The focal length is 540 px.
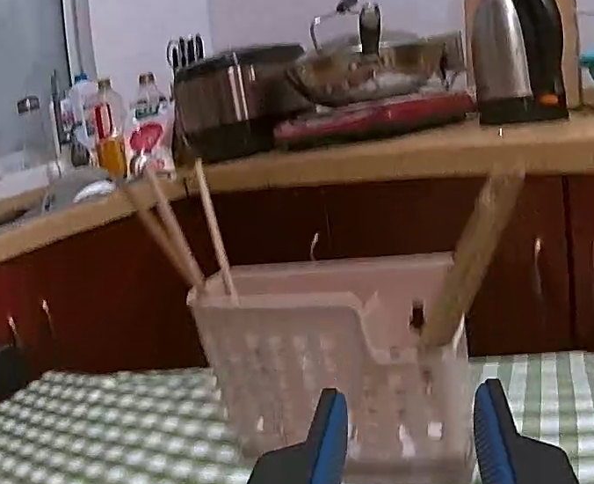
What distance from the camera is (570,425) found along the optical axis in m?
0.352

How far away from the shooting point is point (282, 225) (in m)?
0.897

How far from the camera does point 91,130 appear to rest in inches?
52.60

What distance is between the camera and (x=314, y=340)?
1.084 feet

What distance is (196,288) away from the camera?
15.27 inches

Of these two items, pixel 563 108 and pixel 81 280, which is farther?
pixel 81 280

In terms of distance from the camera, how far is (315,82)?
0.996 metres

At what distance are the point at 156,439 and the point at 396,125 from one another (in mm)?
626

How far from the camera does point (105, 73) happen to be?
1.502 metres

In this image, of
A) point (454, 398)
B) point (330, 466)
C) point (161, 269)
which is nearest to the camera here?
point (330, 466)

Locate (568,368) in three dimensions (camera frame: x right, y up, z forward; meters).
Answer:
(0.253, -0.120, 0.454)

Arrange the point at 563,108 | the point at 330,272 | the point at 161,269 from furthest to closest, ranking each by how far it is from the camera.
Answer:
the point at 161,269 > the point at 563,108 > the point at 330,272

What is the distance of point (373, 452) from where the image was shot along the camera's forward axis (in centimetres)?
34.1

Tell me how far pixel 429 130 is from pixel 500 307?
366mm

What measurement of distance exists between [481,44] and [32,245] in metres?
0.794

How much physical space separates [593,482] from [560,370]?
0.179 metres

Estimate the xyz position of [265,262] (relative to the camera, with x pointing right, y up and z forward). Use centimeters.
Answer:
(-5.5, -3.6, 95.5)

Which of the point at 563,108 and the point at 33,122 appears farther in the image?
the point at 33,122

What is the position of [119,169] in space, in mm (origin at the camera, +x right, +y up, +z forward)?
(-451, 182, 1303)

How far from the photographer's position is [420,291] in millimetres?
353

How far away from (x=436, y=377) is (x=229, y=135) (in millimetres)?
891

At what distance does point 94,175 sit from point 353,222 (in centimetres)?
61.6

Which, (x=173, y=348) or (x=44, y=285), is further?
(x=173, y=348)
